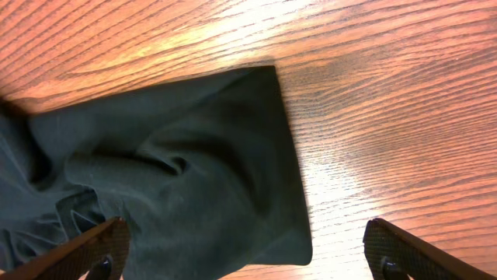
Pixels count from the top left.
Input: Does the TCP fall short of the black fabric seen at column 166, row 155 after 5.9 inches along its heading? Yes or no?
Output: no
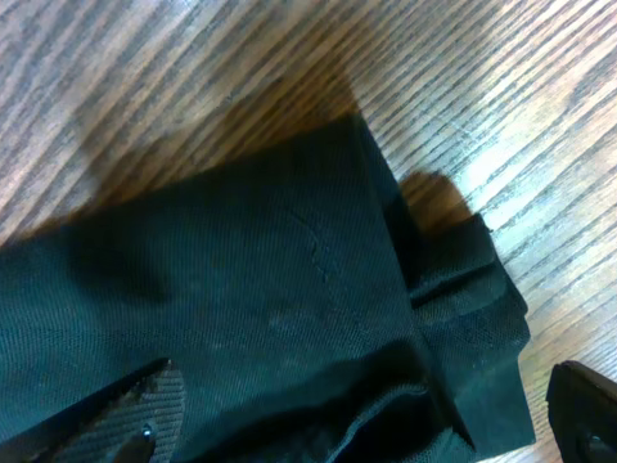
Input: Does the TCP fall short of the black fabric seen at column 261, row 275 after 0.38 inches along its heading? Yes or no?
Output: yes
